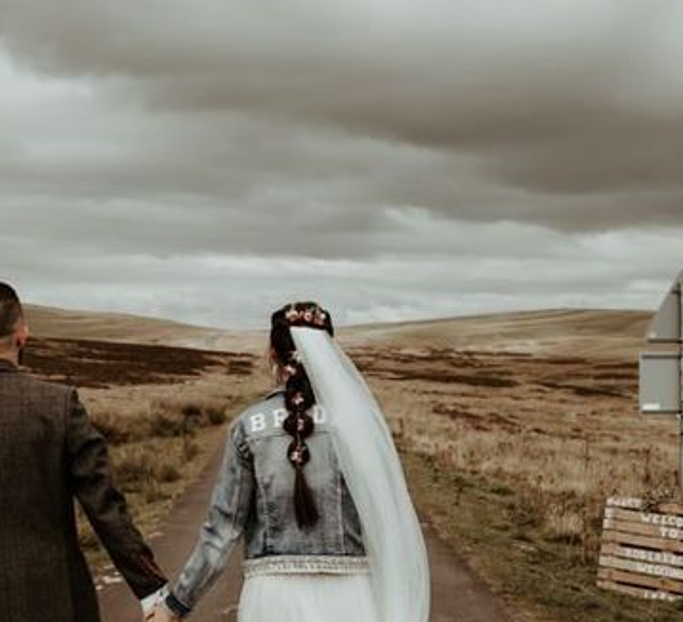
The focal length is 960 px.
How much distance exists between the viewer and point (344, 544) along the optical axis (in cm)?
423

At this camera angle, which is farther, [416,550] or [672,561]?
[672,561]

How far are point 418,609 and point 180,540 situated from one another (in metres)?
9.42

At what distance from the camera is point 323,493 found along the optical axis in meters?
4.25

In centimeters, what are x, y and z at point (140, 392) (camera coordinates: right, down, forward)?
(-979, 417, 4939)

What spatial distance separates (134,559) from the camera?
4228 millimetres

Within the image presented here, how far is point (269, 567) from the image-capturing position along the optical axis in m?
4.25

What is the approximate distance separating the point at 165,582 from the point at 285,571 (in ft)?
1.77

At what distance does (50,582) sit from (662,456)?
84.3ft

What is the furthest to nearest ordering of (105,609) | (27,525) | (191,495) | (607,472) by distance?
(607,472), (191,495), (105,609), (27,525)

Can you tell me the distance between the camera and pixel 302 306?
456cm

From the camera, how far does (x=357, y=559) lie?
422 centimetres

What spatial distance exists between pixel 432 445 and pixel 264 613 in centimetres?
2310

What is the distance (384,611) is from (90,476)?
1386 mm

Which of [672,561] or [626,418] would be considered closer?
[672,561]

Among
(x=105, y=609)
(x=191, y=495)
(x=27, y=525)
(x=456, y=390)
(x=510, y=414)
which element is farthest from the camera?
(x=456, y=390)

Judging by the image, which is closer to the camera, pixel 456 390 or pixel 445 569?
pixel 445 569

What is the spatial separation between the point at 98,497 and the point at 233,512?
571 millimetres

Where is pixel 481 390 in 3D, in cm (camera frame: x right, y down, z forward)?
(1130, 642, 7683)

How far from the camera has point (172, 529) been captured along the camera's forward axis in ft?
46.1

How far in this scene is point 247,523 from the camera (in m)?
4.37

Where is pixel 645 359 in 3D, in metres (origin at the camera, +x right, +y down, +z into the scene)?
(3.60, 0.56, 11.03)

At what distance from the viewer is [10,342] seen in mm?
4267
